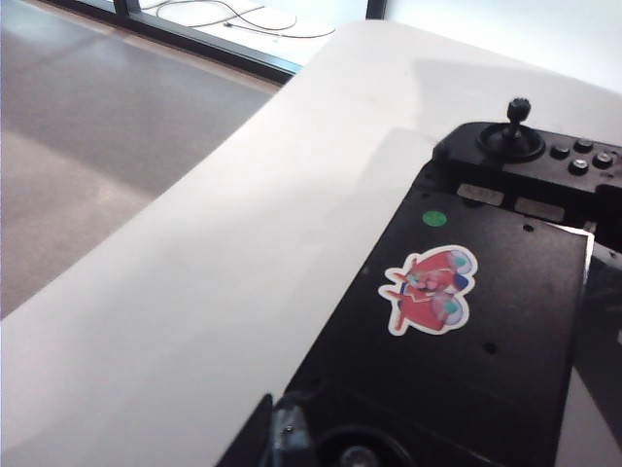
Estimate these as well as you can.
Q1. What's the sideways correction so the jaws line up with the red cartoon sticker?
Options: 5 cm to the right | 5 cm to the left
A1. 5 cm to the right

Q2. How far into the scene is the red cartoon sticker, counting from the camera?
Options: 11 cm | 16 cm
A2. 16 cm

